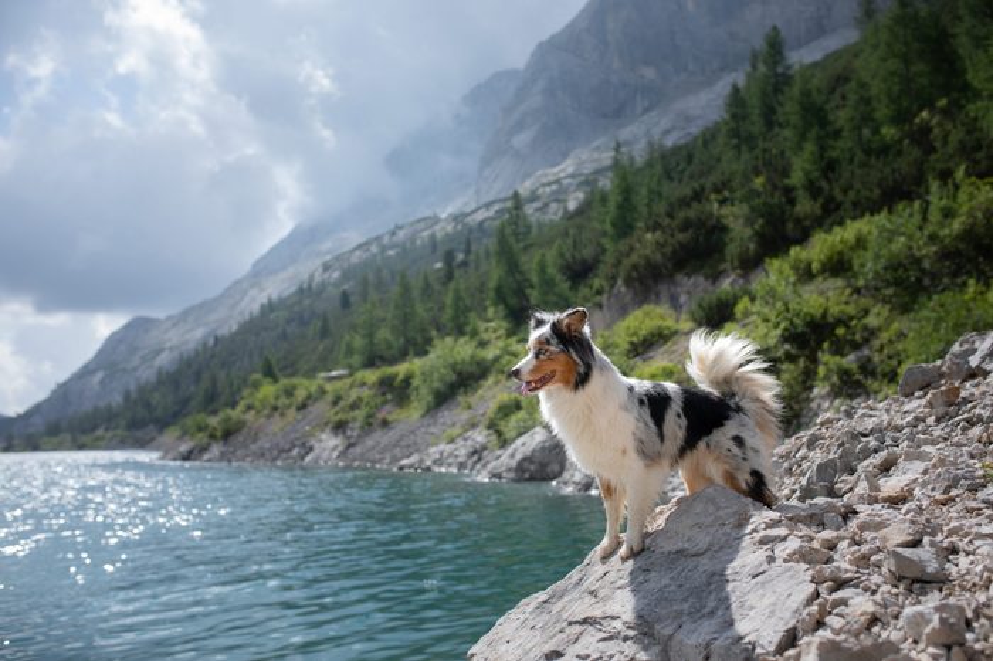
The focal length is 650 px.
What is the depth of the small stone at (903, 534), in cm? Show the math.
Edges: (877, 537), (922, 533)
Actual size ≈ 29.9 cm
Size in the image = √((922 - 877)² + (537 - 533)²) = 45 px
Depth = focal length × actual size / size in the image = 650 × 29.9 / 45 = 431.9 cm
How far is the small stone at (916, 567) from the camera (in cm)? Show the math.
Edges: (887, 565), (943, 565)
Actual size ≈ 34.5 cm
Size in the image = 943 - 887 = 56 px
Depth = focal length × actual size / size in the image = 650 × 34.5 / 56 = 400.4 cm
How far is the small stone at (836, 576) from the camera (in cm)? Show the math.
Edges: (811, 574), (857, 575)
Actual size ≈ 29.4 cm
Size in the image = √((857 - 811)² + (575 - 574)²) = 46 px
Depth = focal length × actual size / size in the image = 650 × 29.4 / 46 = 415.4 cm
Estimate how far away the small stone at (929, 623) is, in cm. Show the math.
Edges: (900, 622), (966, 622)
Actual size ≈ 34.5 cm
Size in the image = 966 - 900 = 66 px
Depth = focal length × actual size / size in the image = 650 × 34.5 / 66 = 339.8 cm
